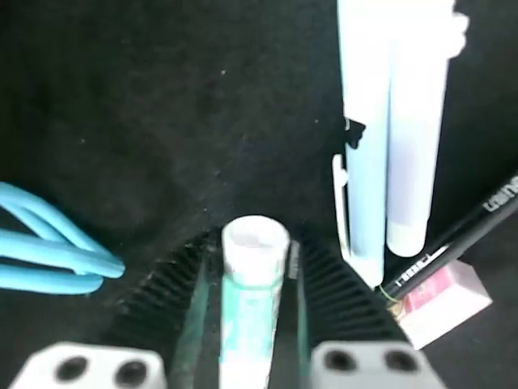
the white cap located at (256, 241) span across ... 2.0 cm
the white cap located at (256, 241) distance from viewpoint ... 11.8 cm
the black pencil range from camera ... 10.2 cm
